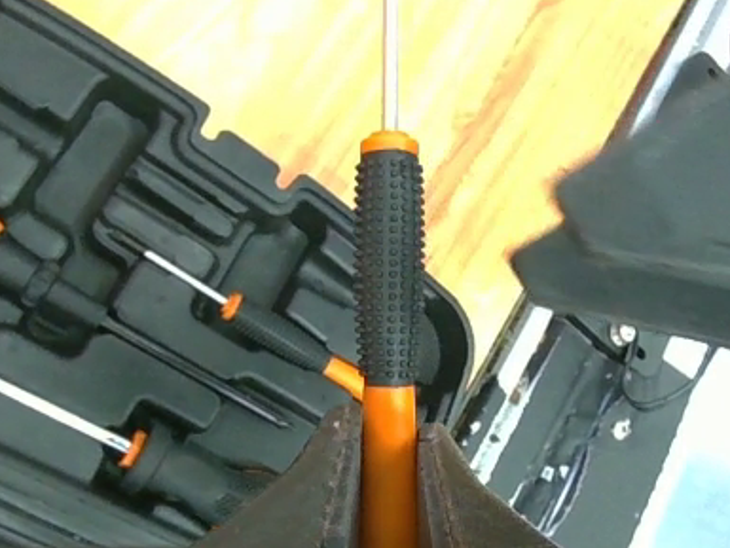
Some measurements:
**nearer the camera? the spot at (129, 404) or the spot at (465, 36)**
the spot at (129, 404)

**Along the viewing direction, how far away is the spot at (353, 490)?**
0.10 m

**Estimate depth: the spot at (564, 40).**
0.41 m

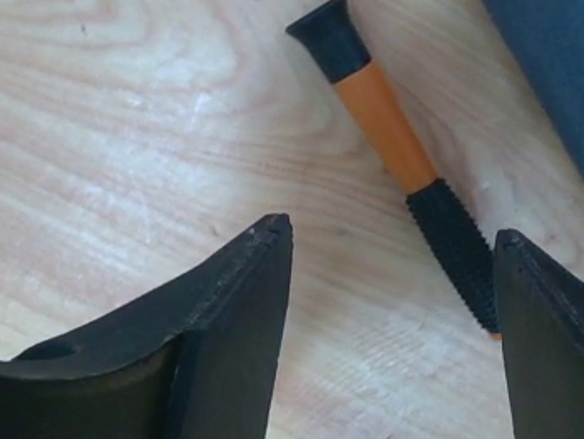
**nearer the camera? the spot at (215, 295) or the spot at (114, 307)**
the spot at (215, 295)

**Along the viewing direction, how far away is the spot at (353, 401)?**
0.18 m

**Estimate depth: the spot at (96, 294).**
0.18 m

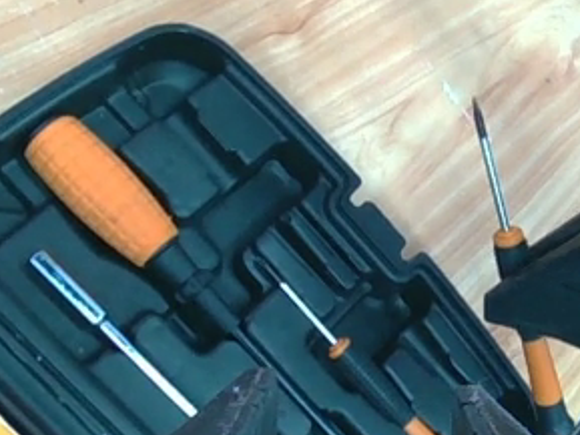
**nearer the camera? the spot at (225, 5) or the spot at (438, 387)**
the spot at (438, 387)

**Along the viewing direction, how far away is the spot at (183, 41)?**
0.34 m

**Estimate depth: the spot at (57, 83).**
0.31 m

